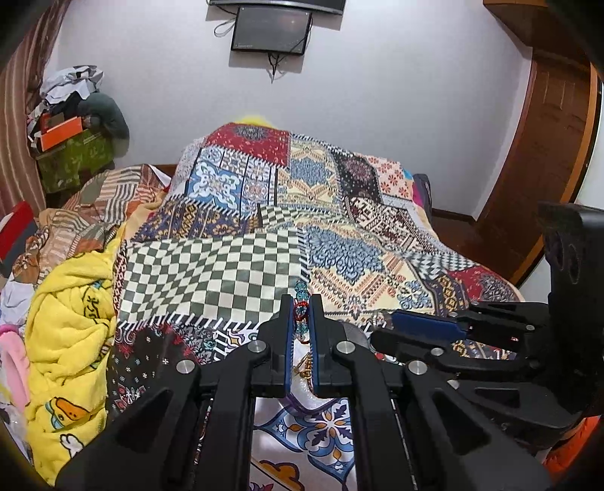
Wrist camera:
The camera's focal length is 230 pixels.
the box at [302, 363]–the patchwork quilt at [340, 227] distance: 0.274 m.
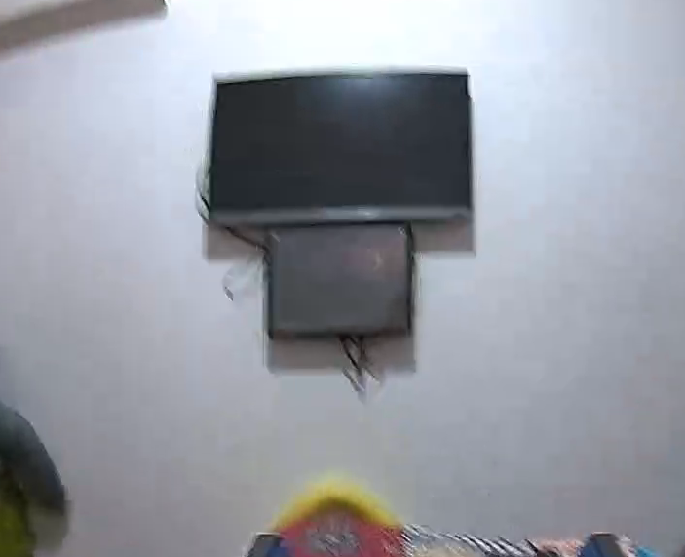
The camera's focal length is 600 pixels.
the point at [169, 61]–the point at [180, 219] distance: 0.515 m.
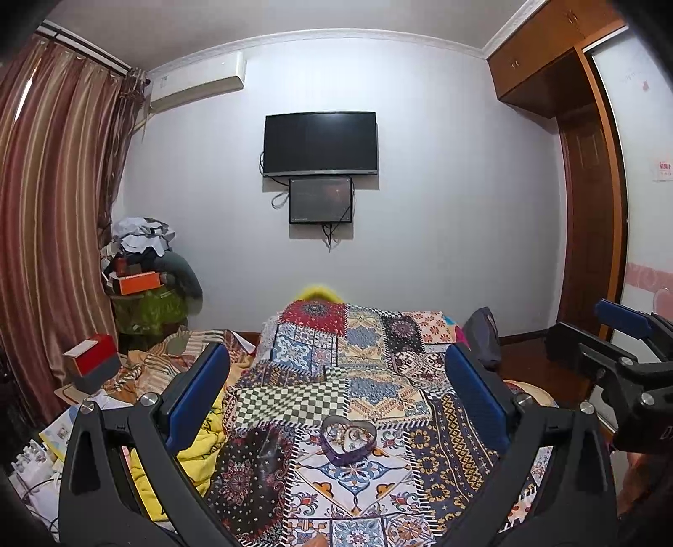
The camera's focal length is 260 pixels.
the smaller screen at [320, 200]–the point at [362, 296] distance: 0.676 m.
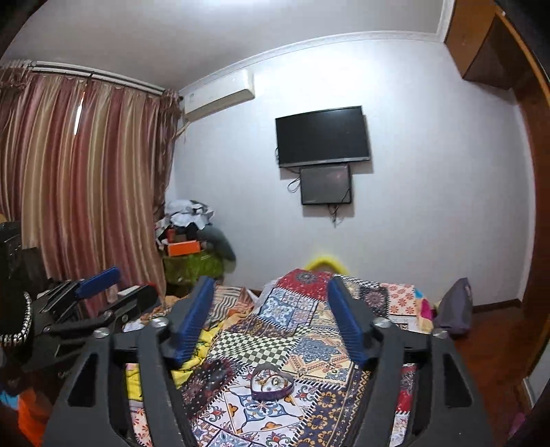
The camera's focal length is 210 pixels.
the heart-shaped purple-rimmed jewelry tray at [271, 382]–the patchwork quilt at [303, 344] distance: 0.165 m.
